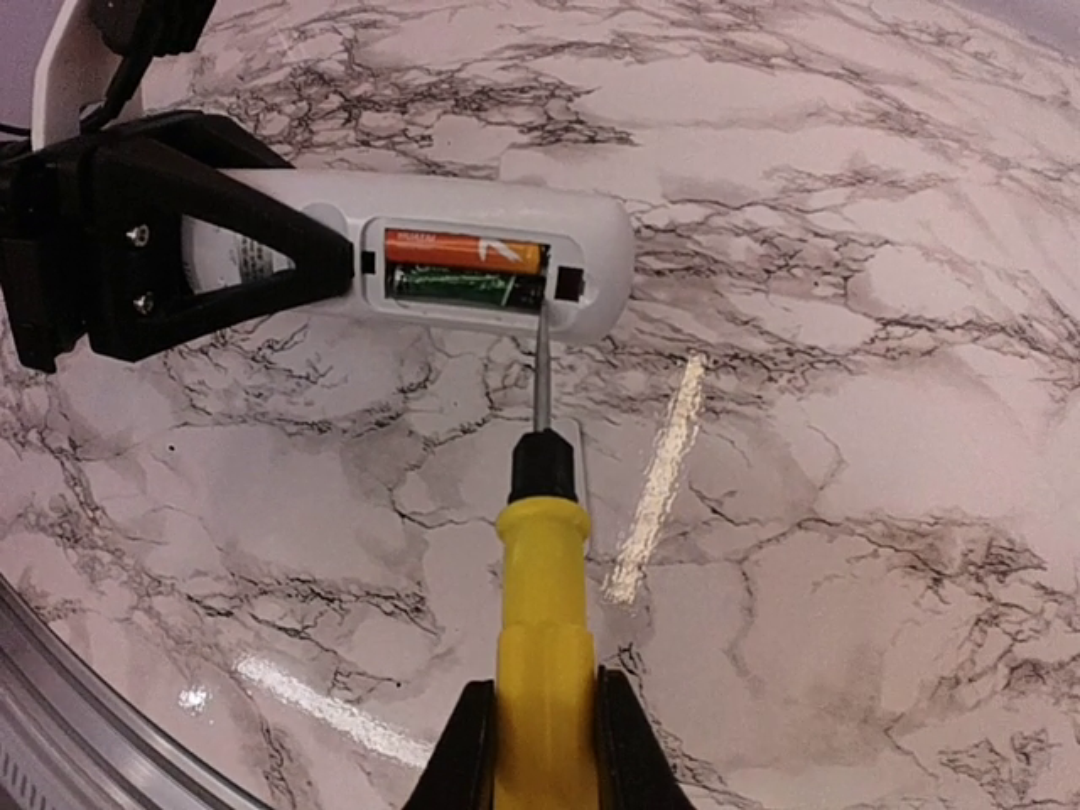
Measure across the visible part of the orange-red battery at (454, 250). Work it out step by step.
True span: about 4.3 cm
Endpoints: (386, 244), (542, 259)
Span in pixels = sqrt((542 - 386)^2 + (259 - 244)^2) = 157 px
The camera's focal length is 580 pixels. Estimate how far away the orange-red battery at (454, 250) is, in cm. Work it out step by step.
Depth = focal length * true span / span in pixels = 580 * 4.3 / 157 = 15.9 cm
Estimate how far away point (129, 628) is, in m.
0.237
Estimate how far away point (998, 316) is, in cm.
23.6
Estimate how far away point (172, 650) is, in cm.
23.1
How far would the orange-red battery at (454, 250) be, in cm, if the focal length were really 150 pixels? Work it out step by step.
Depth = focal length * true span / span in pixels = 150 * 4.3 / 157 = 4.1 cm
